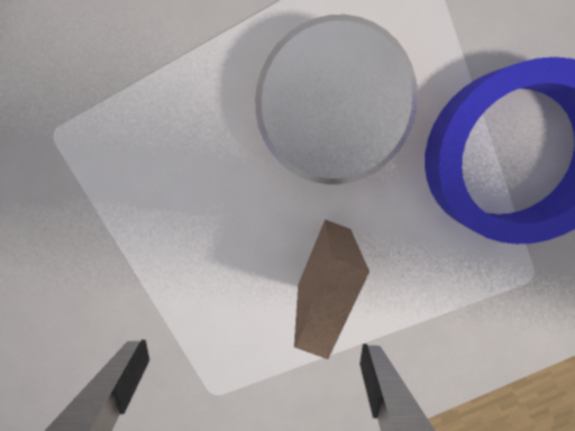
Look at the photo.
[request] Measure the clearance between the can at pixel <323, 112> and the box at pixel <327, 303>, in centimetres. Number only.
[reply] 2.8
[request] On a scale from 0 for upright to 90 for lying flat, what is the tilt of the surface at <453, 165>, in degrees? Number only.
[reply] 90
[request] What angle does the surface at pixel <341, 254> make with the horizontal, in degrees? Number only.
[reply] 90
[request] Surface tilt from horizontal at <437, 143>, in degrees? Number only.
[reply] 89
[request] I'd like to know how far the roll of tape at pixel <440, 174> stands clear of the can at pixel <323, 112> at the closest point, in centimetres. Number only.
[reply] 2.0
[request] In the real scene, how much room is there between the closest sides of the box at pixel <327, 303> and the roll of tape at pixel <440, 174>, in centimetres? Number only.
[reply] 5.6
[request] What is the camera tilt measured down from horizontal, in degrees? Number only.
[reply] 75
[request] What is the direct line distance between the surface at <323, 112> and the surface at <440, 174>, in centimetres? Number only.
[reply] 7.5
